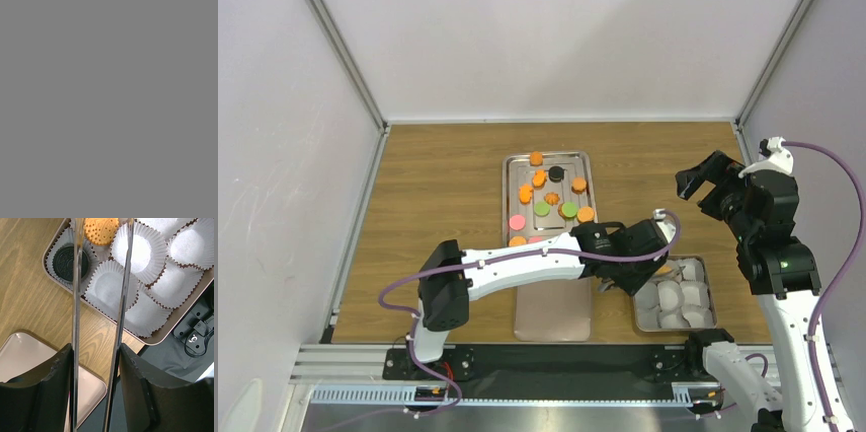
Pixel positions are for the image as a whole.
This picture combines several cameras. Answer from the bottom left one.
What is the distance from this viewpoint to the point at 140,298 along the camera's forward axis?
269mm

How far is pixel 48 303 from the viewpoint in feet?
0.854

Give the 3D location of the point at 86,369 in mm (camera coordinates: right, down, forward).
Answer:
(-36, 76, 295)

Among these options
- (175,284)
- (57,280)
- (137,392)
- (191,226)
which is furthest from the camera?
(175,284)

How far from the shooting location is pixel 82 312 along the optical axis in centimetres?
27.0

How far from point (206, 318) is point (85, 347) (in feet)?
0.652

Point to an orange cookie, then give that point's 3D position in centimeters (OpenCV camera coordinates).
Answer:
(100, 228), at (-0.8, -12.7, 23.1)

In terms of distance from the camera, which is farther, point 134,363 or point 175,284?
point 175,284

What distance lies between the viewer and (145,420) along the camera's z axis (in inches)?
2.71

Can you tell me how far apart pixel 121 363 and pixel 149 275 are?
16.2 cm

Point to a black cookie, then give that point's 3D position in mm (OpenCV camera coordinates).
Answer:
[67, 262], at (-54, -84, 233)

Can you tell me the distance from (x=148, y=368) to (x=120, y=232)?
0.645 feet

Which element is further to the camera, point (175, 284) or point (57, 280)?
point (175, 284)

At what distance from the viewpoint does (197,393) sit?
0.038 meters

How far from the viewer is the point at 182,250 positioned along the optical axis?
0.843ft

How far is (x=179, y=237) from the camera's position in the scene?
251 mm

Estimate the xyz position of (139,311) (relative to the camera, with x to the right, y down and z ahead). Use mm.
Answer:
(50, -21, 274)

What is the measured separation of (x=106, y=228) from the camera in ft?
0.760

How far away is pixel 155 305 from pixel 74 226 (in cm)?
16.0
